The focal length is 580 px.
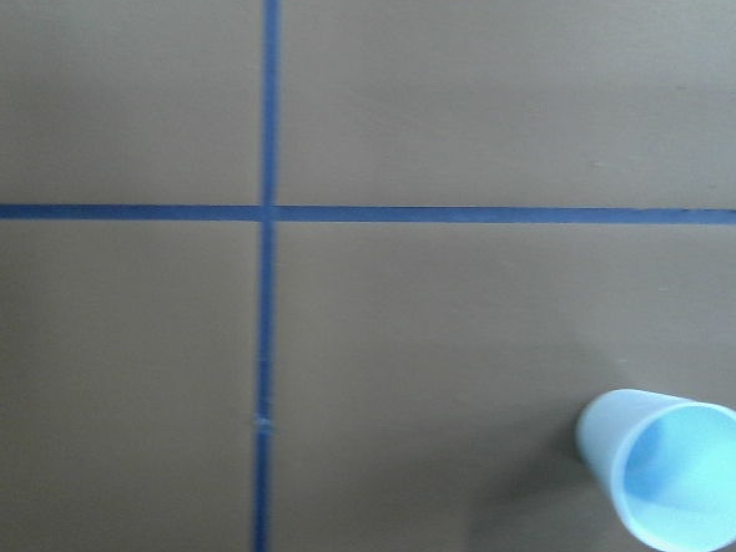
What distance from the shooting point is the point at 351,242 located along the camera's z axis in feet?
1.13

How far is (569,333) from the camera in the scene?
0.35 metres

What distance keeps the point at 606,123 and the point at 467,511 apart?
0.25 metres

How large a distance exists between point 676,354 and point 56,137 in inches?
15.31

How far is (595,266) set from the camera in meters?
0.35

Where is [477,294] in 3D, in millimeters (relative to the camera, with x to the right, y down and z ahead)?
(65, 11, 345)

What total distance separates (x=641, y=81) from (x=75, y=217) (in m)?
0.34

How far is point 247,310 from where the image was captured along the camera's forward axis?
1.119 feet

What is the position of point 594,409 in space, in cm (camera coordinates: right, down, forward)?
(13.2, 7.8, 33.8)

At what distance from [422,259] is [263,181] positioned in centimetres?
10.4

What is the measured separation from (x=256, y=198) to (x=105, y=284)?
10.1cm

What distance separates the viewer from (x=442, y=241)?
34.5cm

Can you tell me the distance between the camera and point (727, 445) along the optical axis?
0.30 meters

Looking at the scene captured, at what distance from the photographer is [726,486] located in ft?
0.96

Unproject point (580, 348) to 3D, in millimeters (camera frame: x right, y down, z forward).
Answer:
(127, 43, 346)

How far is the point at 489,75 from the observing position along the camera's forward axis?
1.139ft

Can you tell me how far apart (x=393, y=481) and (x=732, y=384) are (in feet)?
0.70

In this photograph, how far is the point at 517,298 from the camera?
0.35 meters
